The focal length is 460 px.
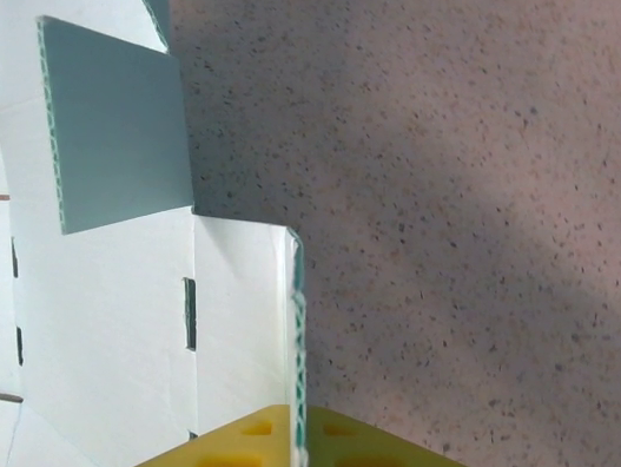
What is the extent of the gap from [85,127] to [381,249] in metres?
0.187

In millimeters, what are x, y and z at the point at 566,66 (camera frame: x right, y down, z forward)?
(151, -98, 283)

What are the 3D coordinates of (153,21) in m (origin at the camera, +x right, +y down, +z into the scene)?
(-0.041, -0.055, 0.122)

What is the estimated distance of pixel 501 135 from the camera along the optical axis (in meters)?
0.269

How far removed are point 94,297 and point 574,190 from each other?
24.4cm

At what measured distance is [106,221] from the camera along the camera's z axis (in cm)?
8.6

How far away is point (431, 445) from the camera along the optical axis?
0.215 meters

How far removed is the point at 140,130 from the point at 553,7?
0.300 m

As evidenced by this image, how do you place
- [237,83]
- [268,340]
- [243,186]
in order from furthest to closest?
[237,83], [243,186], [268,340]

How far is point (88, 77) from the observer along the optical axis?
0.271ft

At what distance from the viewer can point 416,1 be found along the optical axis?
1.002ft

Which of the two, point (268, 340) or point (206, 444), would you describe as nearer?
point (206, 444)

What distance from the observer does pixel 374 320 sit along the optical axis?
0.776 feet

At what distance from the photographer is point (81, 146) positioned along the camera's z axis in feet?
0.266

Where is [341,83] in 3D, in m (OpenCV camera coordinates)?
(0.018, -0.091, 0.287)

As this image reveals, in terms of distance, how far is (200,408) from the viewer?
12.1 centimetres

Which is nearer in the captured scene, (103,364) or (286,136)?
(103,364)

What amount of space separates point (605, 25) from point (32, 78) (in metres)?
0.315

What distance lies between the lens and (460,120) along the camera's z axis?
0.274 m

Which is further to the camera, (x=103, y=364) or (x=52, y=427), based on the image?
(x=52, y=427)

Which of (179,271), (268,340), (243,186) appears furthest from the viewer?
(243,186)

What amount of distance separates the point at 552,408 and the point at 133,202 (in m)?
0.216

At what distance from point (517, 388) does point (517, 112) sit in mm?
155
